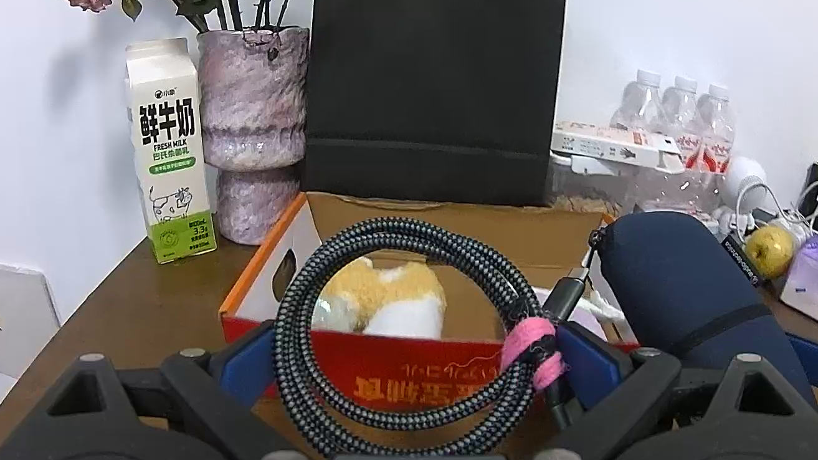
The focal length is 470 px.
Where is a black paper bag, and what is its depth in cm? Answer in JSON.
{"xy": [437, 78], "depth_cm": 44.9}
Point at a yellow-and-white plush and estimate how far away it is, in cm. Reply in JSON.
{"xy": [387, 297], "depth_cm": 34.2}
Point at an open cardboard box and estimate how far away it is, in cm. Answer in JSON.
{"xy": [425, 381], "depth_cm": 28.2}
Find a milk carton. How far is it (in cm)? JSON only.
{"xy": [171, 153], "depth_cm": 42.2}
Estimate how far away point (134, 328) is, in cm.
34.6
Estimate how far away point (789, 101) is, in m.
0.564
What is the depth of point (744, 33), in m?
0.526
